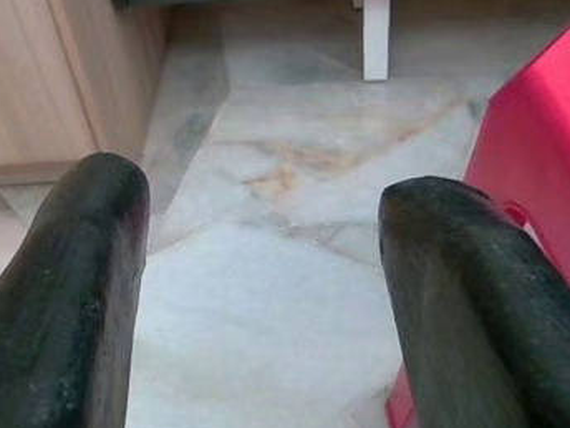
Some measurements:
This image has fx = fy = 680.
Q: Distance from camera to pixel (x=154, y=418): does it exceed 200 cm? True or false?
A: False.
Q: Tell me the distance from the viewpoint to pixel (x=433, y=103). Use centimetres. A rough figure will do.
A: 106 cm.
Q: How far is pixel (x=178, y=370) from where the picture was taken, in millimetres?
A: 756 mm.
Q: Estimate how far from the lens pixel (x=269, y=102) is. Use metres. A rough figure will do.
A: 1.09 m.
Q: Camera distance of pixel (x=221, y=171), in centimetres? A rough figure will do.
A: 98 cm.
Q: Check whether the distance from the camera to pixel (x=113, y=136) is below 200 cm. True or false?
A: True.
